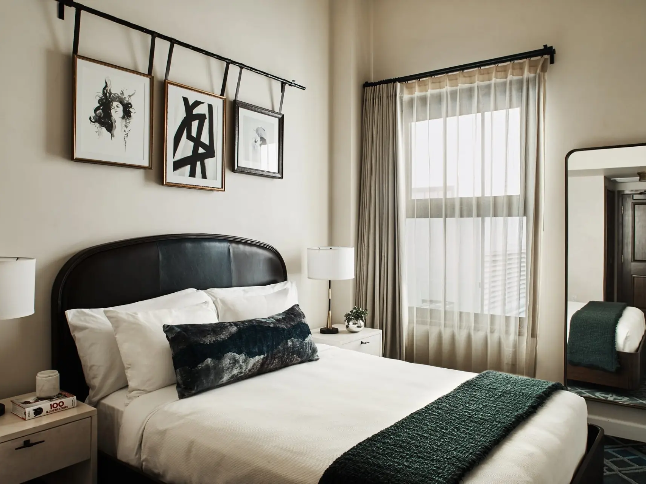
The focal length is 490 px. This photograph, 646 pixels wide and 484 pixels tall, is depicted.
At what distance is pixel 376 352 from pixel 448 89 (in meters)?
2.06

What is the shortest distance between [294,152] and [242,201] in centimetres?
67

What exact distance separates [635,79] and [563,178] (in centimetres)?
72

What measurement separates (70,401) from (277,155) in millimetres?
2056

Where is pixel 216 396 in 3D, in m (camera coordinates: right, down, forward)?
(-0.45, 0.66, 2.11)

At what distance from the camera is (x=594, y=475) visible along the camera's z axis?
2.06 meters

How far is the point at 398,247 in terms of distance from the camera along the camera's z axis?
3.89 meters

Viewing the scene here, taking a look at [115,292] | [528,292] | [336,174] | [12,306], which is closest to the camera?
[12,306]

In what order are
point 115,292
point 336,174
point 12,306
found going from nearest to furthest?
1. point 12,306
2. point 115,292
3. point 336,174

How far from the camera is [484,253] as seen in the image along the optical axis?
3.51 meters

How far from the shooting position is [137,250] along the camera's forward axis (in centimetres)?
258

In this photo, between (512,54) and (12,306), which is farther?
(512,54)

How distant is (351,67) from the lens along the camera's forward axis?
156 inches

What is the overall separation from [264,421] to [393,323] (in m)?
2.26

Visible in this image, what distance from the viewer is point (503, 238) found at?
3426 mm

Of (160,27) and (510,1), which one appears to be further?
(510,1)

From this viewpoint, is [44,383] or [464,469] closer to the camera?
[464,469]

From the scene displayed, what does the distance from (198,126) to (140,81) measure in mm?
418

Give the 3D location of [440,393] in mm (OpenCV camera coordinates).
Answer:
(527, 678, 2178)

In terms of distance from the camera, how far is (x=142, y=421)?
200 cm

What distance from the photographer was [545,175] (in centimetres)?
333

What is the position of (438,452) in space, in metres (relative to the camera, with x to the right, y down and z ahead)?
(0.37, 0.67, 1.56)

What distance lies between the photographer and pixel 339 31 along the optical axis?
4021mm
